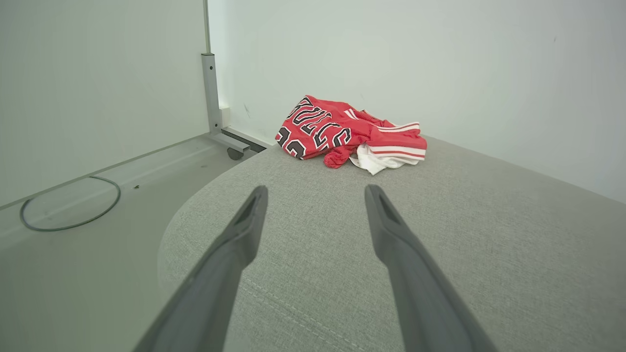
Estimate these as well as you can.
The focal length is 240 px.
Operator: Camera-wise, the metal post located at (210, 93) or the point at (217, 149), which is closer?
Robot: The nearer one is the metal post located at (210, 93).
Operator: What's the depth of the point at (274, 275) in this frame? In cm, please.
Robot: The depth is 22.3 centimetres.
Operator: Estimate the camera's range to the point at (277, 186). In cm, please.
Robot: Looks like 31.3 centimetres.
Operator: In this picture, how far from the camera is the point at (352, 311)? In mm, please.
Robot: The camera is 203 millimetres from the point at (352, 311).
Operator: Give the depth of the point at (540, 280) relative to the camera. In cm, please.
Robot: It's 22.2 centimetres away.
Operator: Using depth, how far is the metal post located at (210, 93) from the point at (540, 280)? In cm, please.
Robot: Approximately 99.3 centimetres.
